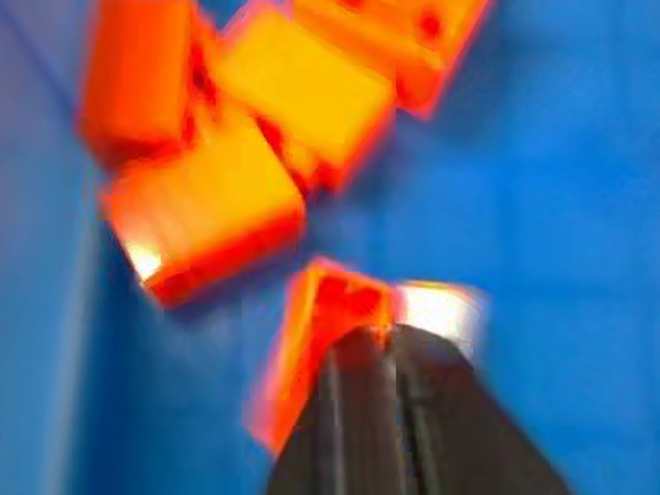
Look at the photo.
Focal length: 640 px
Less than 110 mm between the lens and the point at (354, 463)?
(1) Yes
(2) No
1
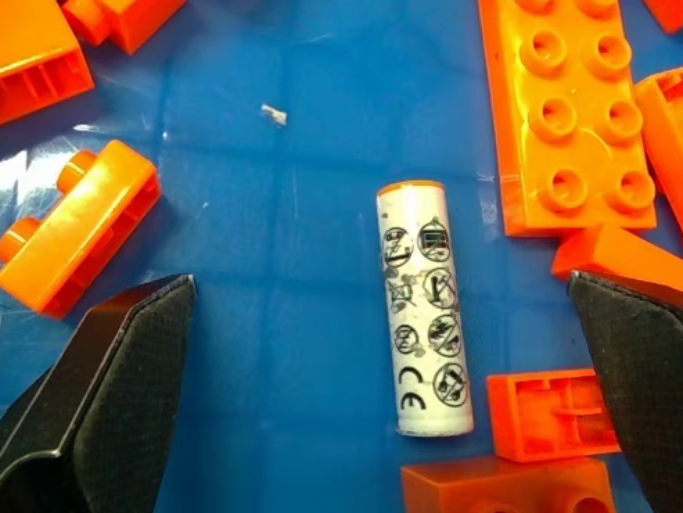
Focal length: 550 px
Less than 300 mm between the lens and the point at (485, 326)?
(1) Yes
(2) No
1
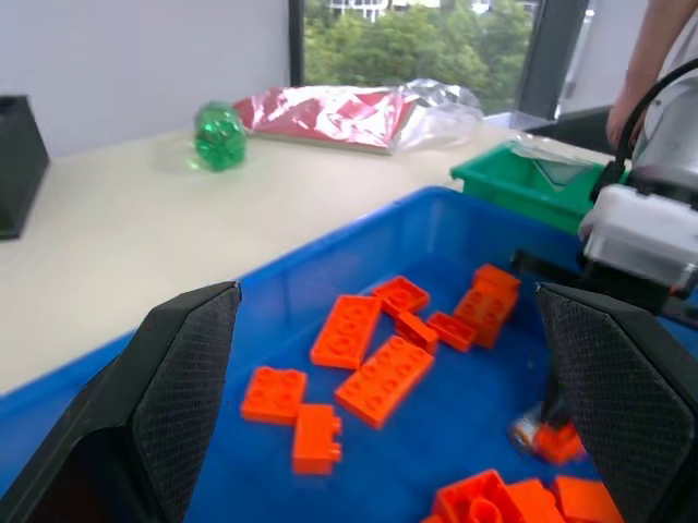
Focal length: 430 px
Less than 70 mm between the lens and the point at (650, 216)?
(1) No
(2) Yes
1
